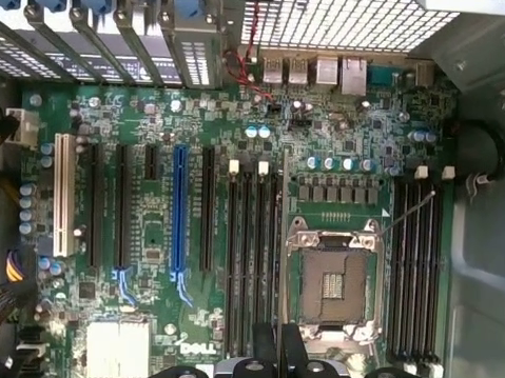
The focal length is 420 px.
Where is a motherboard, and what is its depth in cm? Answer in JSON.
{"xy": [189, 217], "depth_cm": 30.5}
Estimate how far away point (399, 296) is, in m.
0.315
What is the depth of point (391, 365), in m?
0.310
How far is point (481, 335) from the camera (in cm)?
27.9
